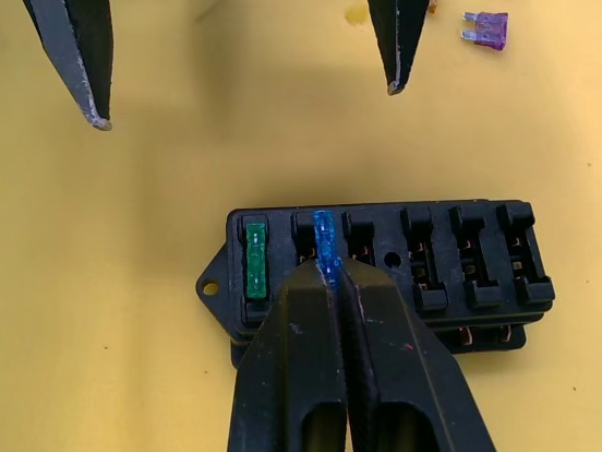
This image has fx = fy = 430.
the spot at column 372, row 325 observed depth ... 6.9 cm
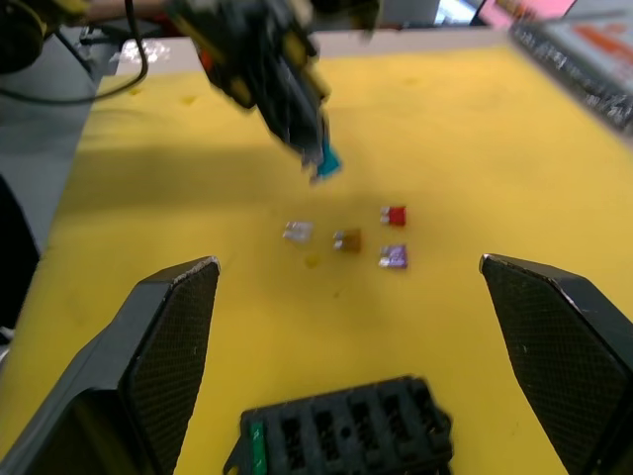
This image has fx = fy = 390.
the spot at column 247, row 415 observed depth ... 17.5 cm
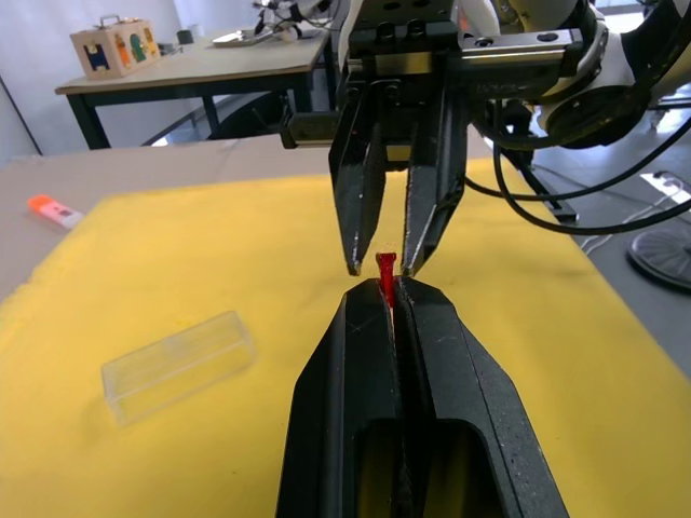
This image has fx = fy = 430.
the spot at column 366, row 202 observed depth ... 13.7 cm
